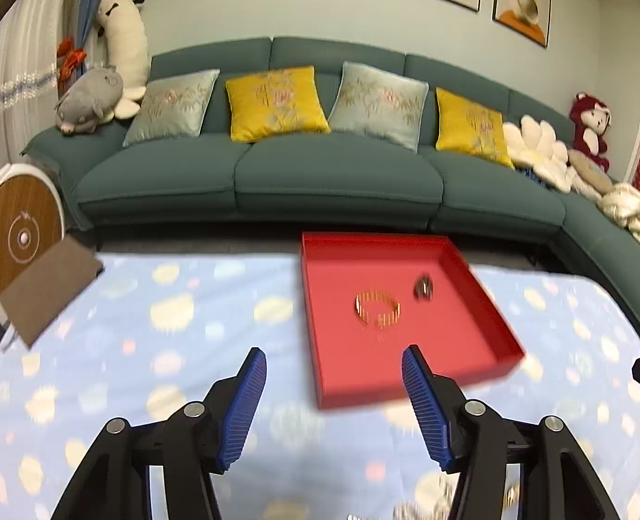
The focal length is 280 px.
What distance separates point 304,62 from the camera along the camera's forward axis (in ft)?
3.95

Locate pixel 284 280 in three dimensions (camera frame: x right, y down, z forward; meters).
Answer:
(-0.050, 0.029, 0.399)

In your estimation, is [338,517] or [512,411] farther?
[512,411]

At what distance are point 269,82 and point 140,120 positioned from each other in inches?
24.69

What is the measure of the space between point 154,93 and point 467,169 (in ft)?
4.80

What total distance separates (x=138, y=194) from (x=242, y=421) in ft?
3.31

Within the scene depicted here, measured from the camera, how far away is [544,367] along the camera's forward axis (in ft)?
0.94

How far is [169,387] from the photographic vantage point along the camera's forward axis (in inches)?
9.74

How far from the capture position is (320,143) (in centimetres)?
101.2

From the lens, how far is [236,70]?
1194mm

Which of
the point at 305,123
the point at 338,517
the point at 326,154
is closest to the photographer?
the point at 338,517

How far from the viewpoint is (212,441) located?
0.07 metres

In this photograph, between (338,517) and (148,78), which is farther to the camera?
(148,78)

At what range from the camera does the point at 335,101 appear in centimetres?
119.7

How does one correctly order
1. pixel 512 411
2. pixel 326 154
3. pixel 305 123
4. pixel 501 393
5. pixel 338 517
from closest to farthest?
pixel 338 517, pixel 512 411, pixel 501 393, pixel 326 154, pixel 305 123

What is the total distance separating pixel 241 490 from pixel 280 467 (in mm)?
42

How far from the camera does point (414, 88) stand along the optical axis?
1.12m

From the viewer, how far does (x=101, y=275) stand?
1.244 feet

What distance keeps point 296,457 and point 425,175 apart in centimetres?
94.0

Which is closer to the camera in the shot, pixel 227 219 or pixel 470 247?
pixel 227 219

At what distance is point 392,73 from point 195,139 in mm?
1036

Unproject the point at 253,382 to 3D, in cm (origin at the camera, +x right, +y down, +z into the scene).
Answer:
(-2.6, 4.6, 9.9)

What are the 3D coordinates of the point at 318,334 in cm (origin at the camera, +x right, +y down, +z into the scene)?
(-0.2, 8.7, 32.7)
